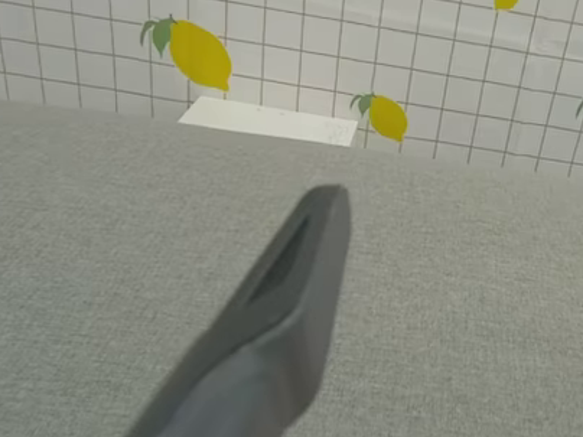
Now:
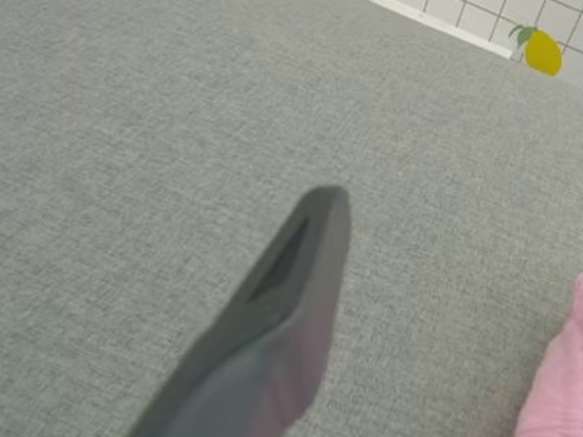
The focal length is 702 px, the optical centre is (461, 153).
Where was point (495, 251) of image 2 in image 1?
hidden
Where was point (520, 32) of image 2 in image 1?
[359, 101]
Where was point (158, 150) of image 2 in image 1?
out of view
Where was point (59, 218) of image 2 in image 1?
out of view
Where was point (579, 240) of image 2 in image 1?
[398, 309]
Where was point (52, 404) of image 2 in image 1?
out of view
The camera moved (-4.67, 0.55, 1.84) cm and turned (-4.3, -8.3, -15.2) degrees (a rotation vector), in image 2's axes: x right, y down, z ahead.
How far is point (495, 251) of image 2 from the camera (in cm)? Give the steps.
In image 1: hidden, so can't triangulate
Depth by eye: about 27.4 cm
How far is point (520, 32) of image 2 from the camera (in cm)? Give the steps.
In image 1: (359, 101)
Lens distortion: small
Without the rotation = (359, 101) rotated by (4.3, 8.3, 15.2) degrees = (484, 37)
Shift in x = 484 - 520 = -36 px
Pixels from centre = 484 - 461 = 23 px
Depth = (focal length * move right - pixels from centre * move ahead) / shift = (702 * (-4.67) - 23 * 1.84) / (-36) = (-3278.34 - 42.32) / (-36) = -3320.66 / (-36) = 92.2 cm
